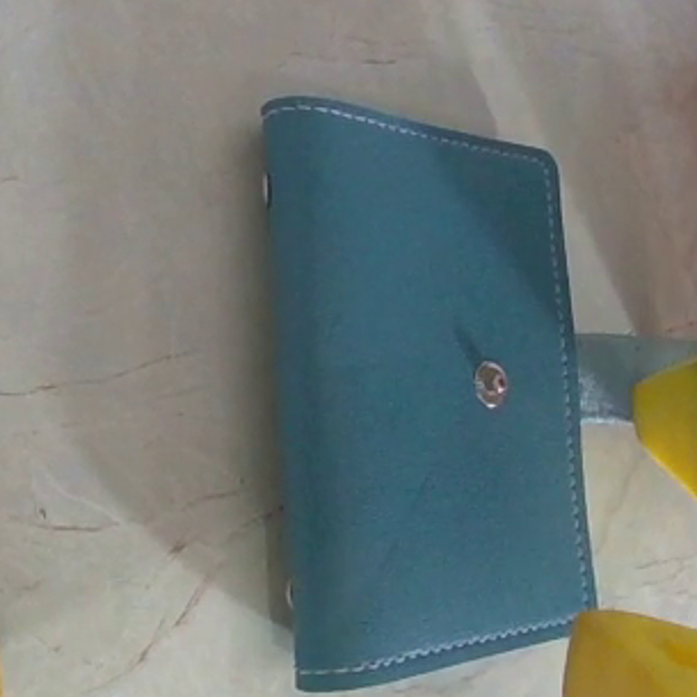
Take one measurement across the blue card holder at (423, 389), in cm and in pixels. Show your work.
True size ≈ 10.2 cm
Edge pixels: (476, 138), (502, 649)
Size in the image = sqrt((502 - 476)^2 + (649 - 138)^2) = 512 px
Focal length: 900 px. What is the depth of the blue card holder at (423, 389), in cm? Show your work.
Depth = focal length * true size / size in the image = 900 * 10.2 / 512 = 17.9 cm
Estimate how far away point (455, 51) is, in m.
0.208
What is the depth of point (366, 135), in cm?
17.0
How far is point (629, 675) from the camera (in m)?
0.078
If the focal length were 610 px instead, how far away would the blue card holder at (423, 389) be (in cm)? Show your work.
Depth = focal length * true size / size in the image = 610 * 10.2 / 512 = 12.2 cm
